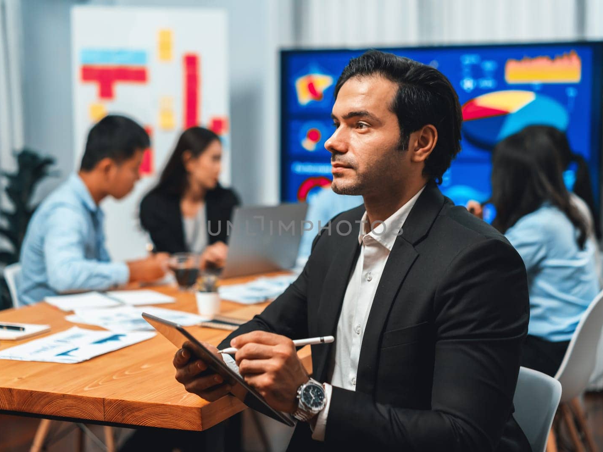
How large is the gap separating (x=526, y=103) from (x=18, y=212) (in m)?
3.09

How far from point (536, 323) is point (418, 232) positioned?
1.31m

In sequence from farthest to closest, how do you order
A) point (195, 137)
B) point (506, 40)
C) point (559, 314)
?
point (506, 40) → point (195, 137) → point (559, 314)

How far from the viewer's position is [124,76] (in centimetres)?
415

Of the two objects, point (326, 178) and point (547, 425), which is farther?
point (326, 178)

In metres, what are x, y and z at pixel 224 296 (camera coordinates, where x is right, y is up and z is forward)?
(-0.27, -0.25, 2.33)

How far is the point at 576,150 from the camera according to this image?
3659 mm

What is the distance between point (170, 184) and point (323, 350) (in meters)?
2.22

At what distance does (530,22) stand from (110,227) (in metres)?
2.92

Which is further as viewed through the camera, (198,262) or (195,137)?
(195,137)

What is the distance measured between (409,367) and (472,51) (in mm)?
3021

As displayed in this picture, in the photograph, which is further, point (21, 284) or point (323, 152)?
point (323, 152)

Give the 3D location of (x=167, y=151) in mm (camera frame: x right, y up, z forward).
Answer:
(-854, 471, 4214)

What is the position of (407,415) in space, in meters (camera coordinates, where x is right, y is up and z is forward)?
(0.18, -0.32, 1.12)

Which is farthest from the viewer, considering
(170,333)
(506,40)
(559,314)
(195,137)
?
(506,40)

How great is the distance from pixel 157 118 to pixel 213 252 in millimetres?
1673

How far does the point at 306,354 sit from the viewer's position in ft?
5.60

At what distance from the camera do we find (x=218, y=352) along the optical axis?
1281 millimetres

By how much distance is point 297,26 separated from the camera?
4.63 m

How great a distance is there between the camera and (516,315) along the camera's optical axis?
1.16m

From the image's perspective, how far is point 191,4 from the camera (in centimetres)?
486

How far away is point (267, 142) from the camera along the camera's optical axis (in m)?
4.72

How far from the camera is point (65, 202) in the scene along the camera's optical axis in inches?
100
